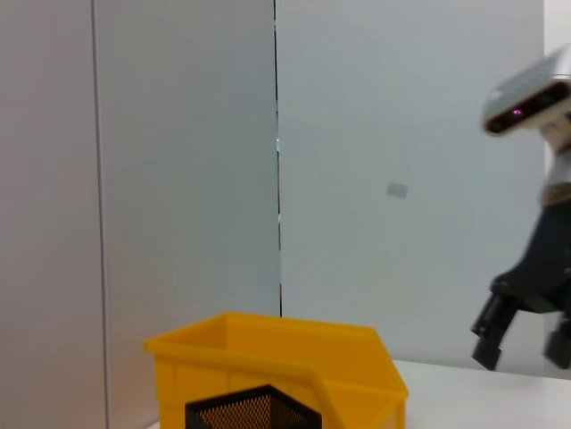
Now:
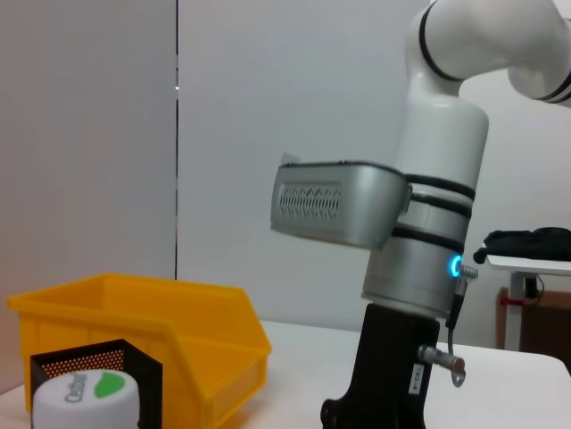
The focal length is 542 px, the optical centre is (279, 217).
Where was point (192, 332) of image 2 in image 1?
[320, 373]
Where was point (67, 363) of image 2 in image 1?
[218, 410]
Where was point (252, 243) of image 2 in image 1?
[359, 277]
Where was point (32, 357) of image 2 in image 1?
[187, 404]
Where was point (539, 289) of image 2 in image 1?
out of view
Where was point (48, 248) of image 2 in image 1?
[171, 288]
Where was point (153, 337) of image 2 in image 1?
[296, 381]
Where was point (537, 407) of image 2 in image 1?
out of view
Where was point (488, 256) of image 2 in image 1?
out of view
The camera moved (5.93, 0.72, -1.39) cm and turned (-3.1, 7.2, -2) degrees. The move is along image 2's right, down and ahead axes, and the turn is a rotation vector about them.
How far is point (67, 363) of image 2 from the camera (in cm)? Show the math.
Match in image 1: (218, 410)
Lens distortion: small
Corrected for the turn = (218, 410) rotated by (3.1, -7.2, 2) degrees = (143, 378)
Disparity in x = 143 - 67 = 76 px
Pixels from centre = 143 - 279 = -136 px
Depth = (focal length · move right - pixels from centre · move ahead) / disparity = (542 · 5.93 - (-136) · (-1.39)) / 76 = (3214.06 - 189.04) / 76 = 3025.02 / 76 = 39.8 cm
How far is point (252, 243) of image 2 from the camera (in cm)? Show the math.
Match in image 1: (359, 277)
Lens distortion: small
Corrected for the turn = (359, 277) rotated by (3.1, -7.2, 2) degrees = (289, 249)
Disparity in x = 289 - 252 = 37 px
Pixels from centre = 289 - 279 = 10 px
Depth = (focal length · move right - pixels from centre · move ahead) / disparity = (542 · 5.93 - 10 · (-1.39)) / 37 = (3214.06 - (-13.9)) / 37 = 3227.96 / 37 = 87.2 cm
